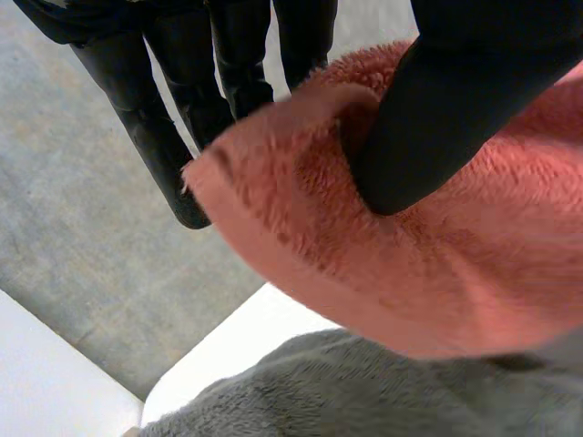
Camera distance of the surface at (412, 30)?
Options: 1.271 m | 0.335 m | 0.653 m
0.653 m
